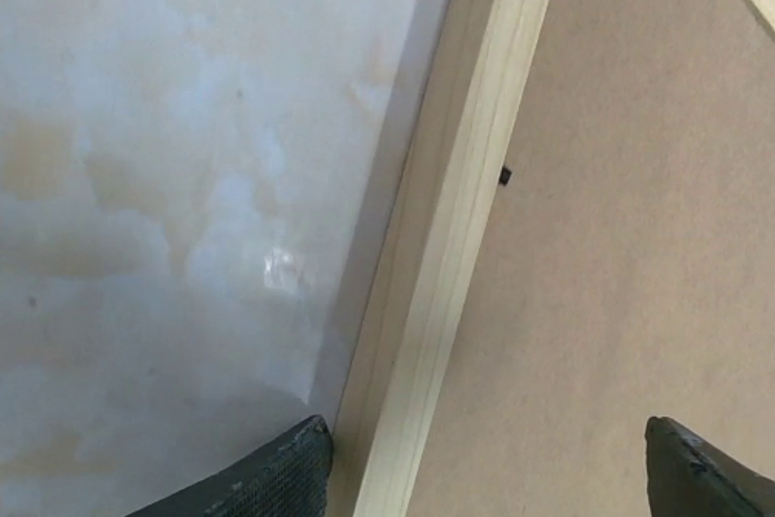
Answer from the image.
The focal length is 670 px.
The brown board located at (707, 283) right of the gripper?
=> yes
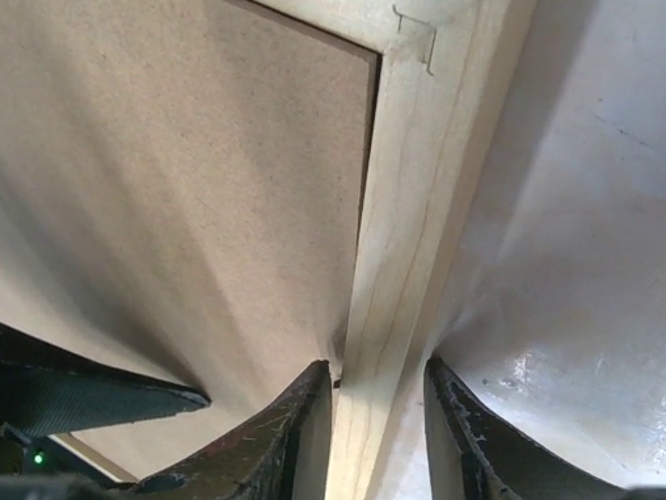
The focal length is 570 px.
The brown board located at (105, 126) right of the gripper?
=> no
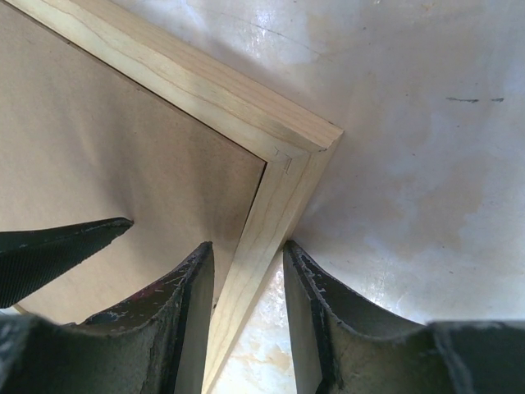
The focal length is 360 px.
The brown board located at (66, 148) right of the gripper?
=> no
